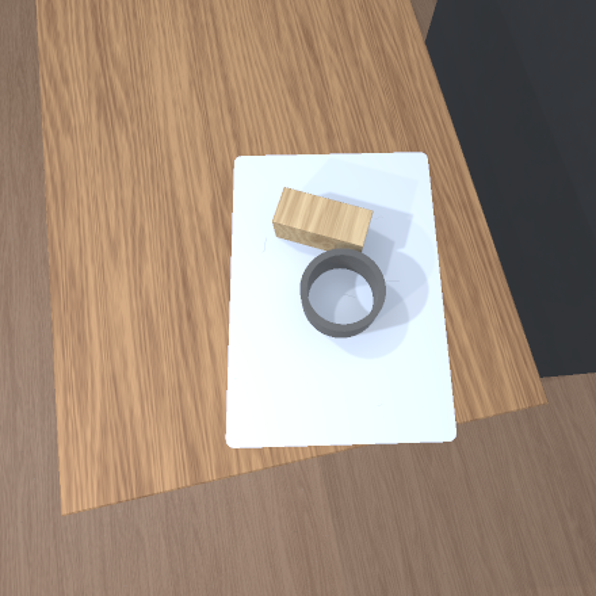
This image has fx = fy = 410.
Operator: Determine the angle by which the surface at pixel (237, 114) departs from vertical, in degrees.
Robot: ~90°.
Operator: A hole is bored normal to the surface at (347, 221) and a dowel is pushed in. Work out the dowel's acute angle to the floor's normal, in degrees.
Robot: ~0°.
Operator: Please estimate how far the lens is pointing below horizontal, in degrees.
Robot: ~76°.
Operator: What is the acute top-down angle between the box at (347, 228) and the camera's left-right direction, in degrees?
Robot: ~17°.
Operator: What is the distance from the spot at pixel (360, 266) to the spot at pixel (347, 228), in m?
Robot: ~0.04 m.
